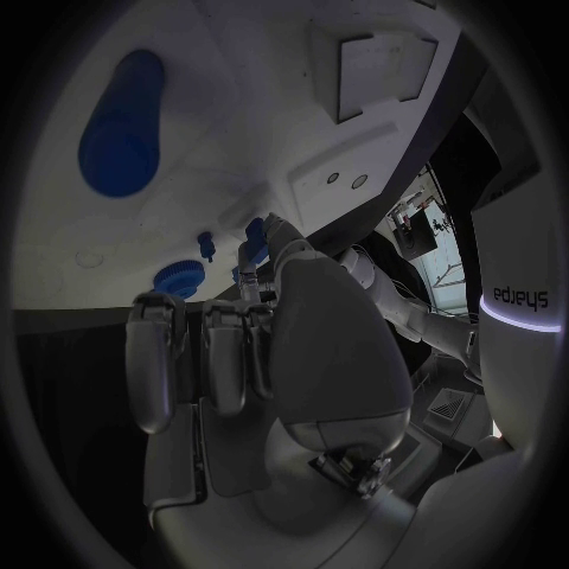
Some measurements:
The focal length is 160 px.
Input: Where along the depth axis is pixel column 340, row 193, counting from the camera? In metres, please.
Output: 0.175 metres
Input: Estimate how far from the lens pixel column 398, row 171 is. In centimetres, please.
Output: 19.1 centimetres
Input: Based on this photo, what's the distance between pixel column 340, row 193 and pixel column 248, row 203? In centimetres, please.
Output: 11.9 centimetres
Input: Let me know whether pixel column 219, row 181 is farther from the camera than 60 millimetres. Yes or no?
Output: yes
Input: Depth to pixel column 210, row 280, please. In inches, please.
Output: 9.3 inches
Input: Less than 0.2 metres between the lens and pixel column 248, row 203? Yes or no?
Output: yes
